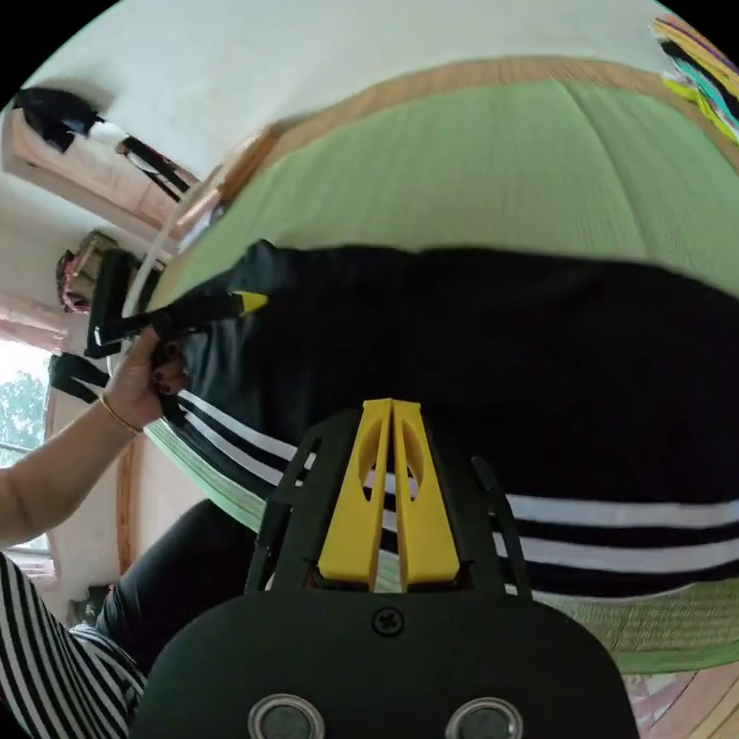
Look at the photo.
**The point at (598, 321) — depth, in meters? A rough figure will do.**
0.14 meters

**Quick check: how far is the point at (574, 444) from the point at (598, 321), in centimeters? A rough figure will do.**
8 centimeters

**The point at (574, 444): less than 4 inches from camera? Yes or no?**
No

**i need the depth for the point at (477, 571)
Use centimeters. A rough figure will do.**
5 centimeters

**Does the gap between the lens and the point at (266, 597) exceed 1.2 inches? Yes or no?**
Yes

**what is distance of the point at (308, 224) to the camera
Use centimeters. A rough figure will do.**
37 centimeters

